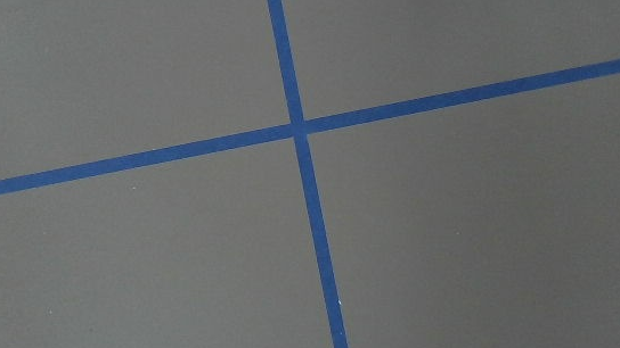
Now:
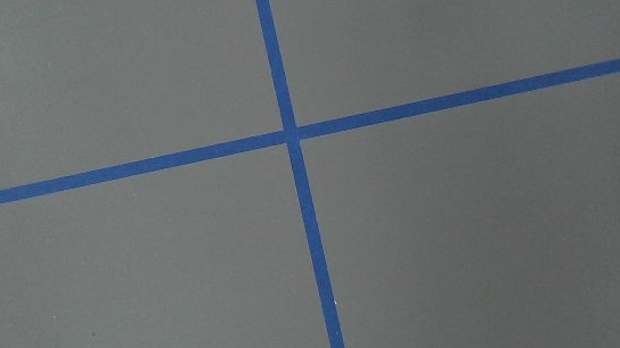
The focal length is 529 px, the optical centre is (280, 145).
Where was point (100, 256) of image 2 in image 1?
[99, 250]
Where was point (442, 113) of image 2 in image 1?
[458, 108]
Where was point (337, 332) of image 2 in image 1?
[342, 332]
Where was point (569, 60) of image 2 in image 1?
[594, 55]
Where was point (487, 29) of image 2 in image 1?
[508, 19]
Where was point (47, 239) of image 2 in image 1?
[44, 231]
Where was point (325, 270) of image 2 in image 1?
[331, 268]
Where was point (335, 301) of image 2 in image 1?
[340, 301]
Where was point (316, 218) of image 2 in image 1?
[322, 216]
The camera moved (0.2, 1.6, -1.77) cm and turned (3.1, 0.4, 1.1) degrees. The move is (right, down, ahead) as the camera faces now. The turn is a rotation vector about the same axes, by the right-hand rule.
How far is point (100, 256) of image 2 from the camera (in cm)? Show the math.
Same point in image 1: (99, 250)
Lens distortion: small
With the camera's turn undone = (99, 250) rotated by (-3.1, -0.4, -1.1) degrees = (95, 284)
Shift in y = 284 - 256 = 28 px
Pixels from centre = 284 - 145 = 139 px
Depth = (focal length × move down - pixels from centre × move ahead) / shift = (529 × 1.6 - 139 × (-1.77)) / 28 = (846.4 - (-246.03)) / 28 = 1092.43 / 28 = 39.0 cm
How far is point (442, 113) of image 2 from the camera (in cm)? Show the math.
Same point in image 1: (458, 108)
Lens distortion: small
With the camera's turn undone = (458, 108) rotated by (-3.1, -0.4, -1.1) degrees = (453, 133)
Shift in y = 133 - 113 = 20 px
Pixels from centre = 133 - 145 = -12 px
Depth = (focal length × move down - pixels from centre × move ahead) / shift = (529 × 1.6 - (-12) × (-1.77)) / 20 = (846.4 - 21.24) / 20 = 825.16 / 20 = 41.3 cm
